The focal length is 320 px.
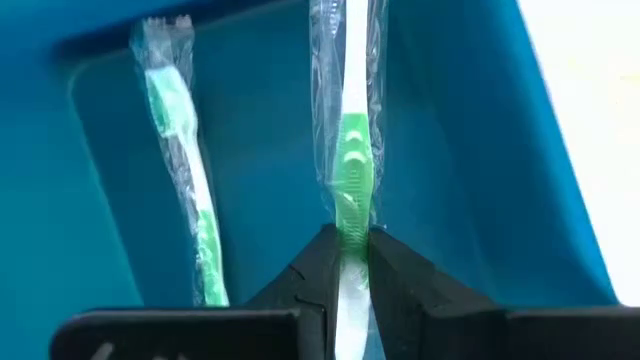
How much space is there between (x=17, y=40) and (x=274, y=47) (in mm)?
103

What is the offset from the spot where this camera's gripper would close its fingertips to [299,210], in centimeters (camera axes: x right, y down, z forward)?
(-2.2, -0.5, 5.2)

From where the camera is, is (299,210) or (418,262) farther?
(299,210)

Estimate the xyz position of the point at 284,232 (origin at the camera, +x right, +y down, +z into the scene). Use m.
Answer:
(-0.019, 0.025, 0.161)

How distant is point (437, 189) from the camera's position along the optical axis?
162 millimetres

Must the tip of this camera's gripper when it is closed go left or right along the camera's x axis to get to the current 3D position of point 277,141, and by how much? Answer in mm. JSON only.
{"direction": "left", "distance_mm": 32}

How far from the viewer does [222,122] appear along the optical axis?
159mm

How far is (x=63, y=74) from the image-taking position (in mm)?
150

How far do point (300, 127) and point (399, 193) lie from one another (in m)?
0.059

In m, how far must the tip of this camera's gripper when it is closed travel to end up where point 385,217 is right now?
0.056

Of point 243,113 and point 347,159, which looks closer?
point 347,159

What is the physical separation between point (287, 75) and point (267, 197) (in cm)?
6.1

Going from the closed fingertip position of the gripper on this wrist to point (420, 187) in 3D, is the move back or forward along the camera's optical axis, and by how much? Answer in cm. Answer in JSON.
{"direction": "forward", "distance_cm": 5.3}

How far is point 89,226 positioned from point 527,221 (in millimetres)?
193

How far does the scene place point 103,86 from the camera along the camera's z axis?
0.512ft

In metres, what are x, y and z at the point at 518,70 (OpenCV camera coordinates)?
(0.068, -0.039, 0.111)

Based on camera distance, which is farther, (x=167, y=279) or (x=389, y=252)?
(x=167, y=279)

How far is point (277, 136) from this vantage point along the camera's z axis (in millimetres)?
160

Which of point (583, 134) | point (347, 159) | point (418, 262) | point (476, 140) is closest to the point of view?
point (418, 262)

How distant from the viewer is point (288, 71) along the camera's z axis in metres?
0.159

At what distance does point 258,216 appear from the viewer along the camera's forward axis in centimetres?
16.0

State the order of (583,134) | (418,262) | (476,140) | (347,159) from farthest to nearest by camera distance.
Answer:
(583,134) → (476,140) → (347,159) → (418,262)

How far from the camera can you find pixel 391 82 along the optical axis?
0.161 meters

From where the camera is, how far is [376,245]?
90mm

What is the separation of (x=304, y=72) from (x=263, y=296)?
12.3 cm

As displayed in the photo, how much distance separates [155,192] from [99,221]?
0.029 m

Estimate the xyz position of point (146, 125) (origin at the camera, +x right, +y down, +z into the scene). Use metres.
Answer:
(-0.086, -0.028, 0.157)
